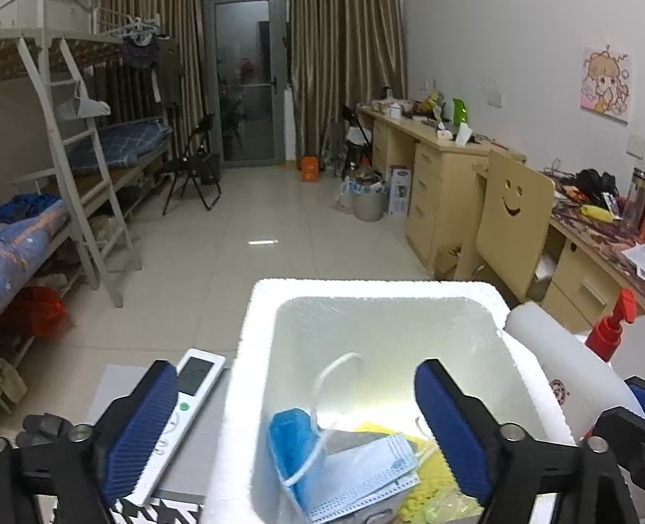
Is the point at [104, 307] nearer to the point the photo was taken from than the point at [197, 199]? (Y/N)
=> Y
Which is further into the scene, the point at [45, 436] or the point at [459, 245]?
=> the point at [459, 245]
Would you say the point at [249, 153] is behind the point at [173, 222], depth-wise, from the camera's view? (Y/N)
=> Y
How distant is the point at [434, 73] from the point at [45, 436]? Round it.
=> approximately 3.5 m
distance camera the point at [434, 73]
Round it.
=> approximately 2.5 m
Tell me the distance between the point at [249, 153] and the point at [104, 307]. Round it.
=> approximately 2.6 m
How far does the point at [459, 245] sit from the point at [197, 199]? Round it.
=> approximately 2.2 m
